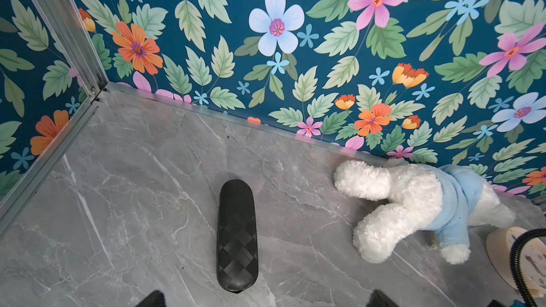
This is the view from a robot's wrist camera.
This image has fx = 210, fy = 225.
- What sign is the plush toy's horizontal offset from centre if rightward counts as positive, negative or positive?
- Positive.
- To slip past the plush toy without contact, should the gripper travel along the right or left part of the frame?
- Left.
